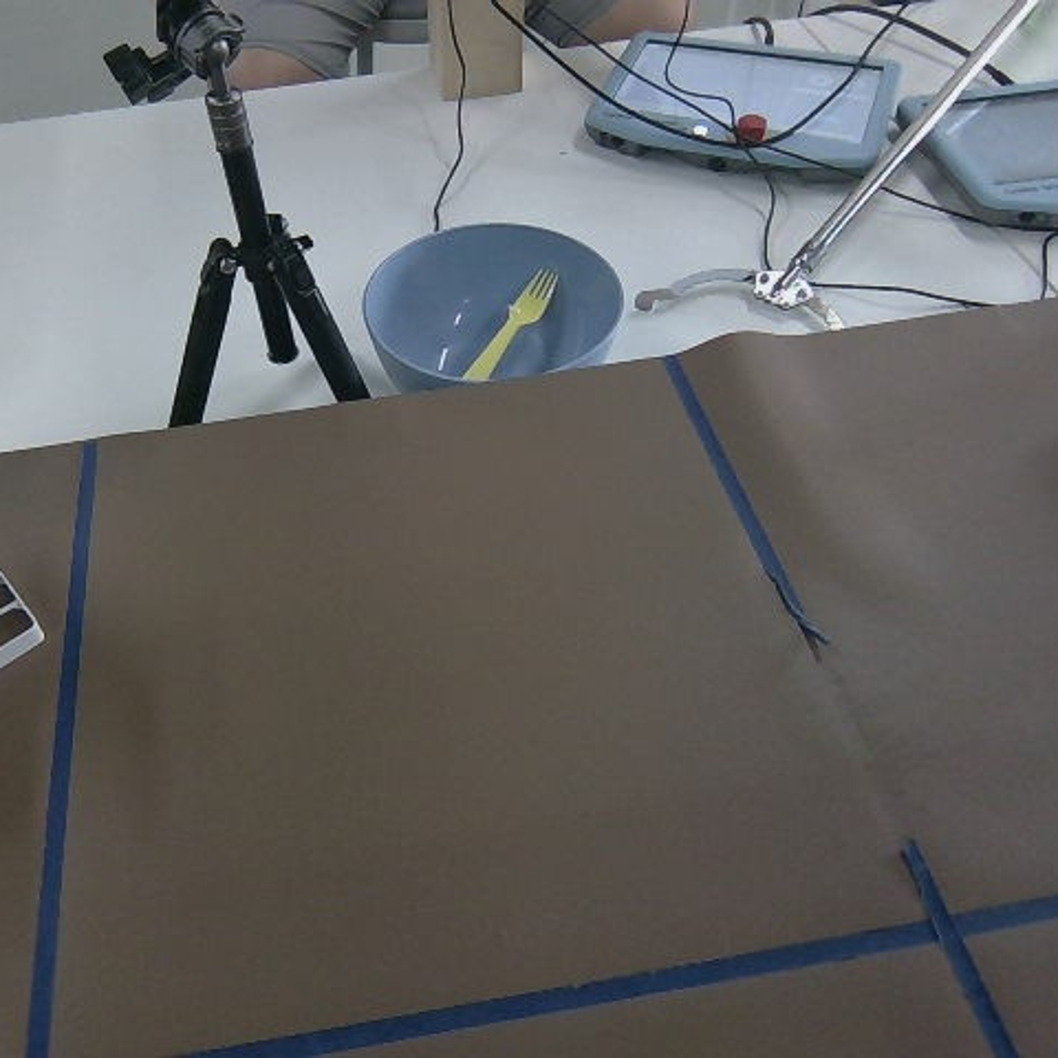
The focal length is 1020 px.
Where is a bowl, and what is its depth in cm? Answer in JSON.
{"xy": [441, 292], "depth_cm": 82.7}
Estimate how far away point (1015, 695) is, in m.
0.524
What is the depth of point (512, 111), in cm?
113.0
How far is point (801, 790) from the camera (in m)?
0.497
